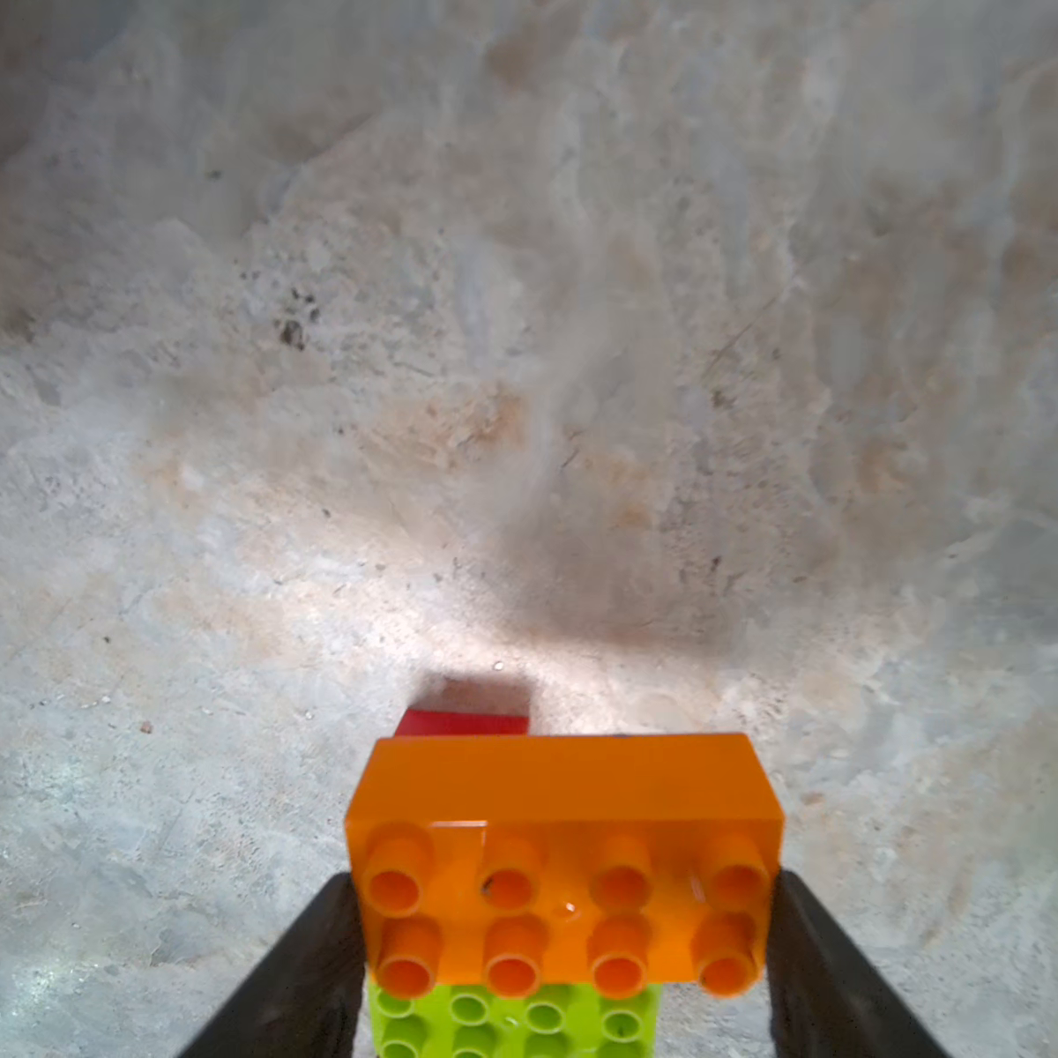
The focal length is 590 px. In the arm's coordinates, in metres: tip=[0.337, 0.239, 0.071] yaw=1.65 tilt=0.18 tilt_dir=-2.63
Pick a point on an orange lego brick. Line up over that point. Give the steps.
Orange lego brick: at (546, 861)
Going straight down, the gripper lands at: (556, 898)
Error right in the picture ≈ -0.001 m
Error up in the picture ≈ 0.012 m
Picture right, in the arm's axes = (cos(yaw), sin(yaw)) = (cos(1.65), sin(1.65)) = (-0.079, 0.997)
Picture up, in the arm's axes = (-sin(yaw), cos(yaw)) = (-0.997, -0.079)
Move = error right * picture right + error up * picture up = -0.001 * (-0.079, 0.997) + 0.012 * (-0.997, -0.079) = (-0.012, -0.002) m
New position = tip + move = (0.337, 0.239) + (-0.012, -0.002) = (0.325, 0.237) m
Distance to move = sqrt((-0.012)^2 + (-0.002)^2) = 0.012 m
Lined up before moving (within 0.02 m)? 0.012 < 0.02, so yes
